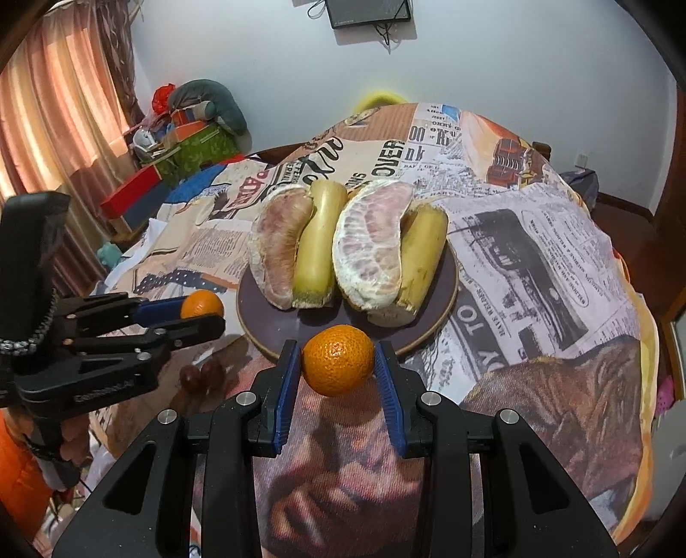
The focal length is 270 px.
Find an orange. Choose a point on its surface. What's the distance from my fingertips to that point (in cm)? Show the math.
Where the fingertips would meet: at (337, 358), depth ~ 12.9 cm
Orange: at (339, 355), depth ~ 11.6 cm
Forward = object depth - fingertip depth = 11.6 - 12.9 = -1.3 cm
Right of the fingertips ~ 0.1 cm
Down from the fingertips ~ -0.5 cm
Straight-line distance = sqrt(forward**2 + right**2 + down**2) = sqrt((-1.3)**2 + 0.1**2 + (-0.5)**2) = 1.4 cm
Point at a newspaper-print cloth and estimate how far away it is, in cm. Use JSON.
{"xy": [549, 334], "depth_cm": 15.8}
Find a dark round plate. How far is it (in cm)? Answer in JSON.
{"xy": [268, 326], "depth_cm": 20.8}
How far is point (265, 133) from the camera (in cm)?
147.9
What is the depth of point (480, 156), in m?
0.393
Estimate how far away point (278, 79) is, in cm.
117.0
